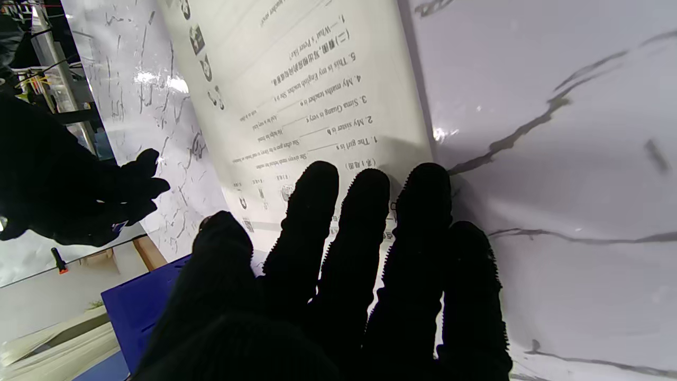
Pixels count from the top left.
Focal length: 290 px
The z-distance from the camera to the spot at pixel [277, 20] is 155 mm.
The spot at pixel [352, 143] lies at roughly 146 mm from the camera.
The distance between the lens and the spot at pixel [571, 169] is 85 mm.
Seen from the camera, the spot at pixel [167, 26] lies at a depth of 261 mm.
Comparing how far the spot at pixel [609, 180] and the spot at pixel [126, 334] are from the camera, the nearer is the spot at pixel [609, 180].
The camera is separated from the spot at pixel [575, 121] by 81 mm.
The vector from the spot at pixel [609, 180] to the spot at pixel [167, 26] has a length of 326 mm.
